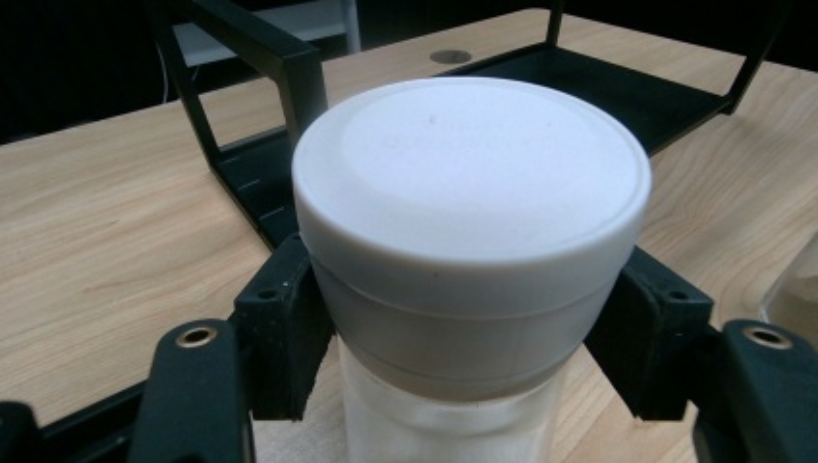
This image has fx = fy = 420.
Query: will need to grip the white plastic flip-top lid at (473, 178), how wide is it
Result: 0.044 meters.
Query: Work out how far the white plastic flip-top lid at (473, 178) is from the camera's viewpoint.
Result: 0.053 meters.
